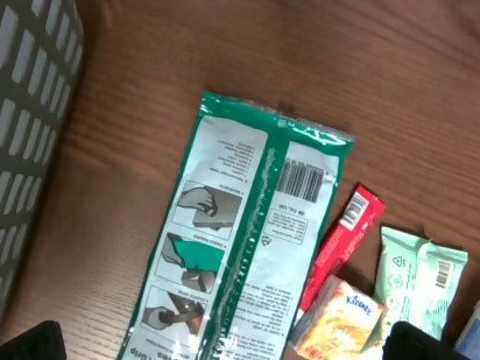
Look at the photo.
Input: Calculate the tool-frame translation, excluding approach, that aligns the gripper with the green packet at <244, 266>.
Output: right by 1.8 centimeters, then down by 11.4 centimeters
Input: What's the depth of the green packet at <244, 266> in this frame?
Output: around 32.2 centimeters
